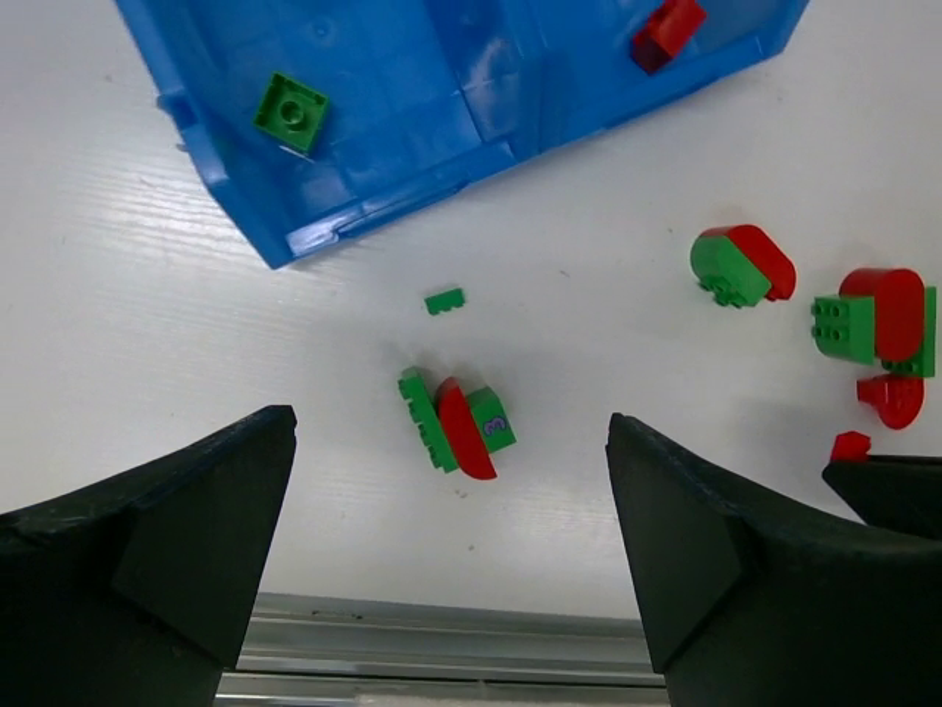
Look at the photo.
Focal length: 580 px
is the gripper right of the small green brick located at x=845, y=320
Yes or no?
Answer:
No
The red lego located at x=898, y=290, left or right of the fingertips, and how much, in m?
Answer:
Right 0.289 metres
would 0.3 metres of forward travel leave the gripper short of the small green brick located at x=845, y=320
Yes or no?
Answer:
No
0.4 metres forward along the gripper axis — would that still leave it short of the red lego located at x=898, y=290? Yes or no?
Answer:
No
